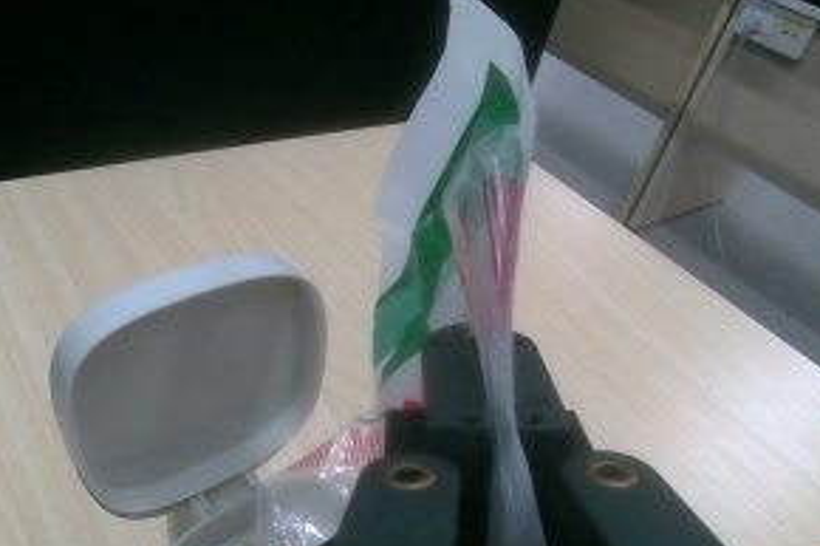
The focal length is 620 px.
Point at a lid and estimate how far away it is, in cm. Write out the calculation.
Position in the image: (188, 363)
Edge pixels: (62, 435), (324, 320)
Apparent size = √((324 - 62)² + (435 - 320)²) = 286 px
Real size ≈ 7.3 cm
Depth = focal length · real size / apparent size = 620 · 7.3 / 286 = 15.8 cm
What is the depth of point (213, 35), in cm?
69.1
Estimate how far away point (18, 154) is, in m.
0.640
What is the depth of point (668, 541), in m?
0.059
